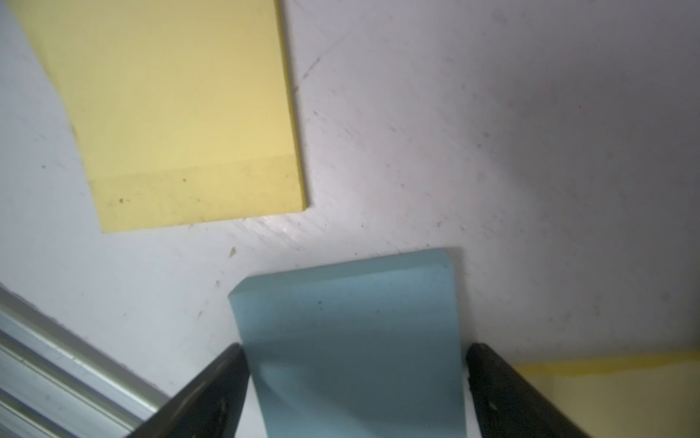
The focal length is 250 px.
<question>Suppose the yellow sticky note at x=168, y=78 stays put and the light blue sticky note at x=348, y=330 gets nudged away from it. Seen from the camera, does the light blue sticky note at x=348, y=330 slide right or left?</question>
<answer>right</answer>
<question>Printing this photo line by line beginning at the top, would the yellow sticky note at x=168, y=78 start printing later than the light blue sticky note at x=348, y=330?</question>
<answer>no</answer>
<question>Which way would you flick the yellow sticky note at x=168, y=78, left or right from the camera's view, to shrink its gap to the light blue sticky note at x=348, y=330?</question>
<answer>right</answer>
